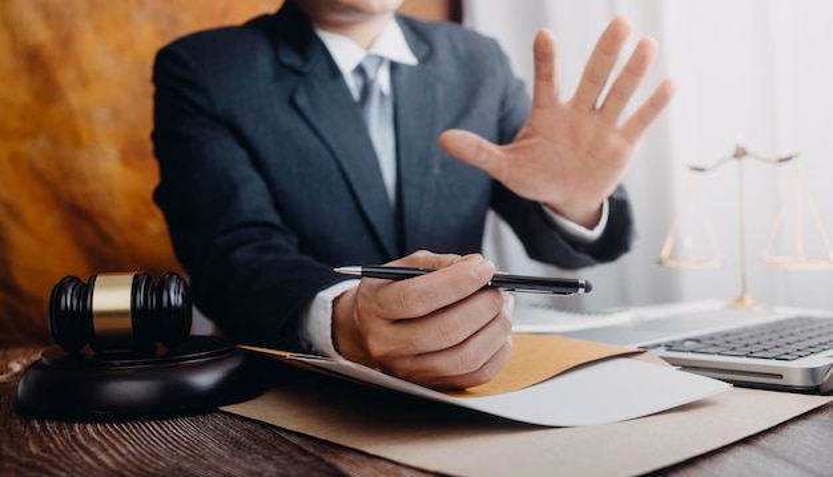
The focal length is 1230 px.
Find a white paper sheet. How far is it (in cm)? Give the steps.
Pixel: (567, 392)
Edges: (296, 356), (727, 388)
Size in the image = √((727 − 296)² + (388 − 356)²) = 432 px
Real size ≈ 22.9 cm
Depth = focal length × real size / size in the image = 1230 × 22.9 / 432 = 65.2 cm
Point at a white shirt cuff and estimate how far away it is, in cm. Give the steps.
Pixel: (322, 319)
Edges: (313, 351), (335, 283)
Size in the image = √((335 − 313)² + (351 − 283)²) = 71 px
Real size ≈ 4.6 cm
Depth = focal length × real size / size in the image = 1230 × 4.6 / 71 = 79.7 cm
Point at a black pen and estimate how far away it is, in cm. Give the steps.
Pixel: (495, 282)
Edges: (333, 269), (591, 287)
Size in the image = √((591 − 333)² + (287 − 269)²) = 259 px
Real size ≈ 13.5 cm
Depth = focal length × real size / size in the image = 1230 × 13.5 / 259 = 64.1 cm
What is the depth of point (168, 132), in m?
1.139
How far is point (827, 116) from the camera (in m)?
1.100
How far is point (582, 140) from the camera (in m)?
0.953
